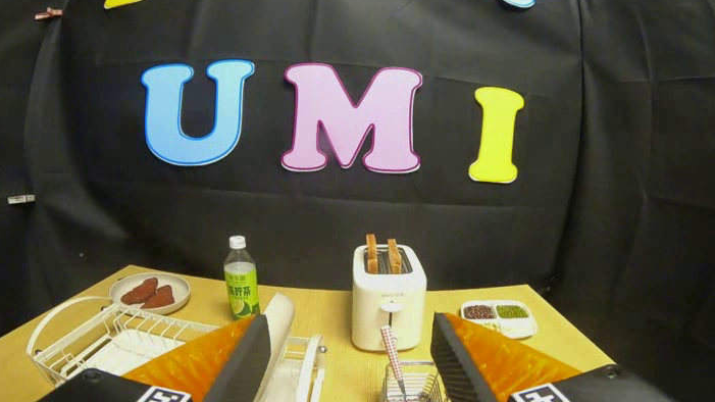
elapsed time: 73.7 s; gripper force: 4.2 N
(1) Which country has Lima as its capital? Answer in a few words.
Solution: Peru
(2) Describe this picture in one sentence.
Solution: A two-jawed gripper with orange pads faces a wooden table holding kitchen items, in front of a black cloth with large colourful letters on it.
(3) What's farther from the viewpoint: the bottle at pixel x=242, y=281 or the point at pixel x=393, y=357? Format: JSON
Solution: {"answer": "bottle"}
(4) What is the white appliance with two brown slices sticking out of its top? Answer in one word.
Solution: Toaster
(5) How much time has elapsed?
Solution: The elapsed time is 73.7 s.
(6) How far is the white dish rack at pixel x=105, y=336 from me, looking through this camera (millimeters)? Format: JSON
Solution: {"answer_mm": 427}
